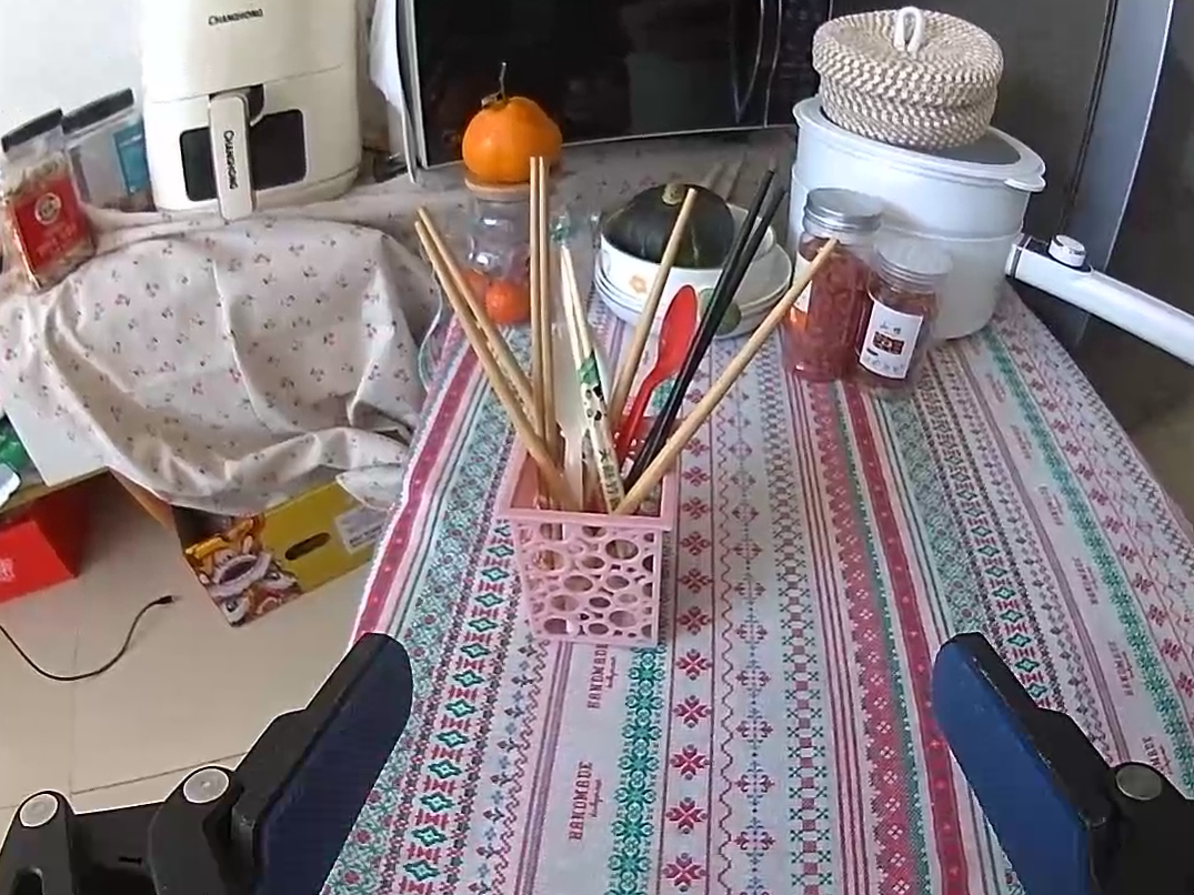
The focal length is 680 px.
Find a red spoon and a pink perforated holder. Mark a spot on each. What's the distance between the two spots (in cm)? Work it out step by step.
Red spoon: pixel (681, 321), depth ≈ 32.1 cm
Pink perforated holder: pixel (594, 572), depth ≈ 31.4 cm
Offset in the image plane ≈ 12.5 cm
Depth offset = 32.1 − 31.4 = 0.7 cm
Distance = √(offset in the image plane² + depth offset²) = √(12.5² + 0.7²) = 12.5 cm
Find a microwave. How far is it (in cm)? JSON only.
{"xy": [638, 16], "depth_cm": 56.1}
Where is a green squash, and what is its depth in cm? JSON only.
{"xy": [643, 221], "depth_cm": 54.1}
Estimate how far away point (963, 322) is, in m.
0.577
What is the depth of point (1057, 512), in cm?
44.1
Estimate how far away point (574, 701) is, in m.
0.324
